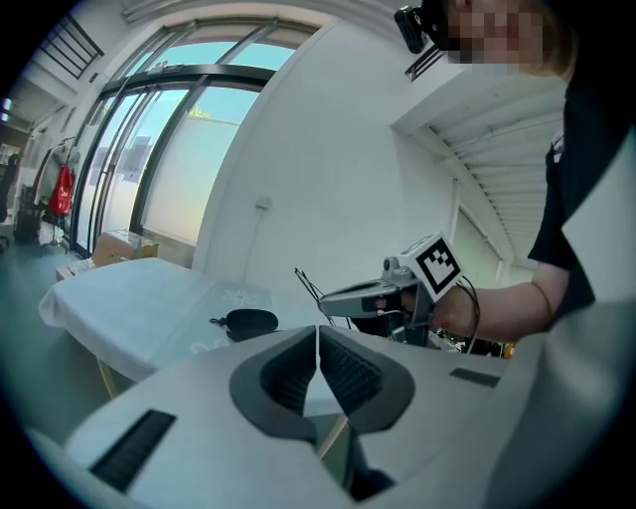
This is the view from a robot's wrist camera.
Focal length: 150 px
Determine the additional camera distance of the point at column 376, row 241 over the case @ column 248, row 321. Answer in mm. Roughly 774 mm.
How much is the distance from the point at column 212, row 260 to the case @ column 248, row 321 in mm? About 735 mm.
Need depth of the point at column 197, row 293 from the camera. Answer in mm. Looks like 488 mm.
Depth reading at the point at column 212, row 260 in mm? 921 mm or so.
Could you figure out which of the point at column 369, row 131 and the point at column 236, row 290 is farther away? I'd go with the point at column 369, row 131.
What's the camera-distance offset of the point at column 401, row 144 beyond the point at column 195, row 258 in mm? That's about 310 mm.
